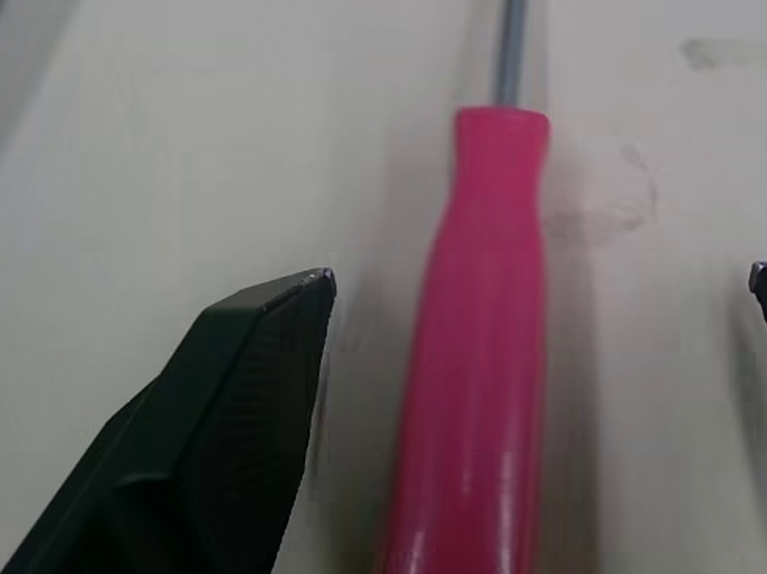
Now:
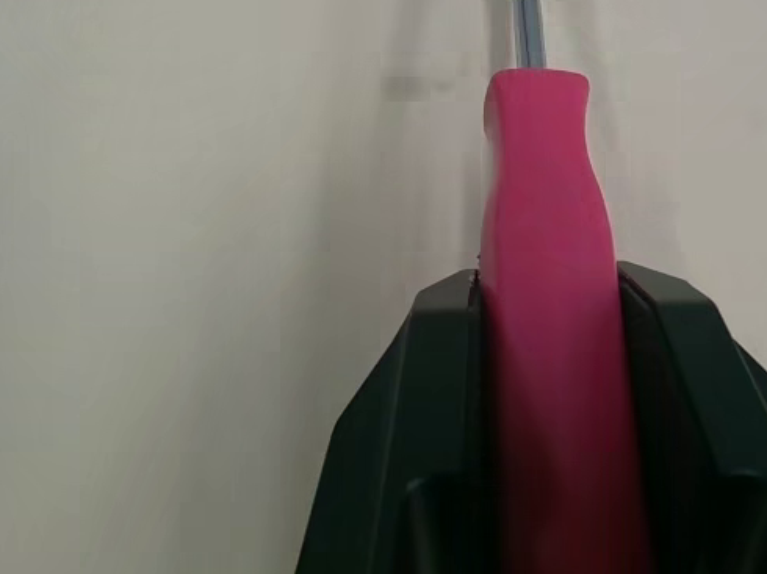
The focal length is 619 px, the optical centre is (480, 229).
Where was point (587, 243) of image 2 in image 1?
moved
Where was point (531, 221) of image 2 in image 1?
moved
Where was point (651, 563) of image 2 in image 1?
on the gripper
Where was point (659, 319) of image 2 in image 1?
on the gripper
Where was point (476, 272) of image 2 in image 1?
on the gripper
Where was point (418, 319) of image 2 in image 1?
on the gripper
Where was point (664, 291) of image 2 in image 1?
on the gripper
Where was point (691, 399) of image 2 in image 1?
on the gripper
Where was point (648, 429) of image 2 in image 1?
on the gripper
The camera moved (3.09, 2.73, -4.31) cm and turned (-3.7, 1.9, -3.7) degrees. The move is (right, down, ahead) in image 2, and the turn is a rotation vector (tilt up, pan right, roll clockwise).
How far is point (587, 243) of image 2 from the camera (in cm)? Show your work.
In image 1: it moved, so can't triangulate
Estimated depth ≈ 8.5 cm
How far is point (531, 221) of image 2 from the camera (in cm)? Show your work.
In image 1: it moved, so can't triangulate
Estimated depth ≈ 8.6 cm
